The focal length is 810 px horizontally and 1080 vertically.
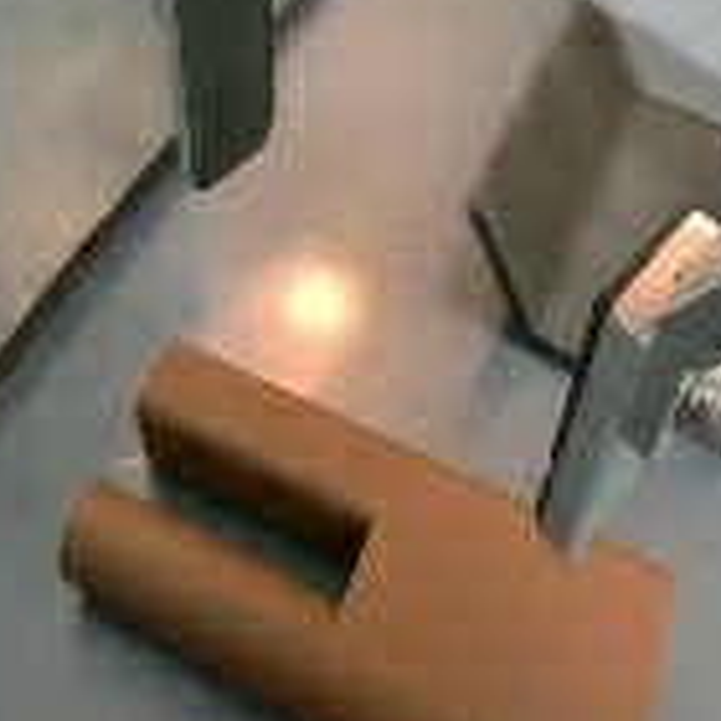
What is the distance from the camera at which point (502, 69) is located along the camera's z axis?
0.359 metres

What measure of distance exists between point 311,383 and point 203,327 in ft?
0.138

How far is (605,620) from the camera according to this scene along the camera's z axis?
0.648ft

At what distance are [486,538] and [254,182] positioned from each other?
156 mm

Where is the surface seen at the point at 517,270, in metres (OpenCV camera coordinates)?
(0.051, -0.021, 0.266)

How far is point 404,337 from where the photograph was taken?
277mm

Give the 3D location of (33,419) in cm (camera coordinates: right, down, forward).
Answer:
(-10.5, 1.4, 25.4)

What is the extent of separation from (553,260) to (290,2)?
0.159m

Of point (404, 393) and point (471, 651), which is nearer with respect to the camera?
point (471, 651)

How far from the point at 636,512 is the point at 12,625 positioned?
0.599 feet

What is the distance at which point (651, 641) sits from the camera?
195 mm

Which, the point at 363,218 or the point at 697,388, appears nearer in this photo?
the point at 697,388

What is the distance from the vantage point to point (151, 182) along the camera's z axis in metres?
0.312

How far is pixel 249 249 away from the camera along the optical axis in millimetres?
297

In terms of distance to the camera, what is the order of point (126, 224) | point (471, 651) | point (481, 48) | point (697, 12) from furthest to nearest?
1. point (481, 48)
2. point (126, 224)
3. point (471, 651)
4. point (697, 12)

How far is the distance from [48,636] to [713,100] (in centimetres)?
30.4

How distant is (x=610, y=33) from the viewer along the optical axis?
32.7 centimetres

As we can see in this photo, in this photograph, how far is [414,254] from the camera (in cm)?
29.8

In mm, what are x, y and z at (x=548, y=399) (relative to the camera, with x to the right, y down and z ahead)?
(61, 10, 265)

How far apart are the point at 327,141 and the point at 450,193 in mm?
53

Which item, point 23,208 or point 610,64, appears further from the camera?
point 610,64

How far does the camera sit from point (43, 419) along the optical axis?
0.832 feet

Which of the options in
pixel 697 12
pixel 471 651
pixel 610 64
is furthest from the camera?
pixel 610 64
